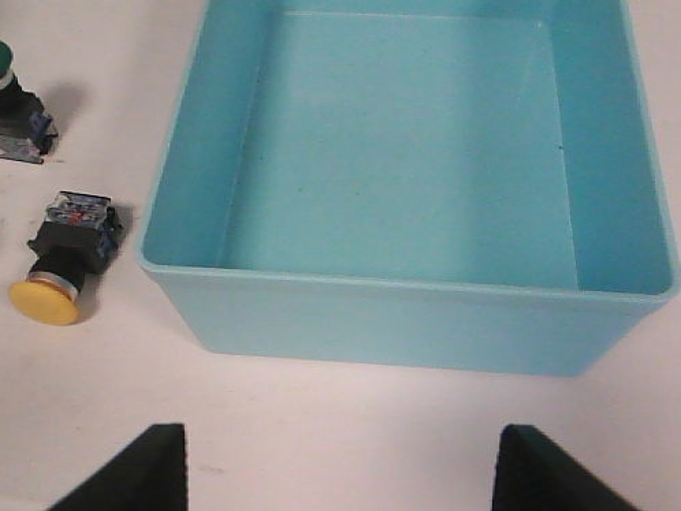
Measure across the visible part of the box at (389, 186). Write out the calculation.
True size ≈ 23.4 cm
Endpoints: (157, 186), (659, 186)
Size in pixels = 659 - 157 = 502 px
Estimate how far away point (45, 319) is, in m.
0.391
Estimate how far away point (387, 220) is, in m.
0.427
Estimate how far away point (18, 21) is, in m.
0.527
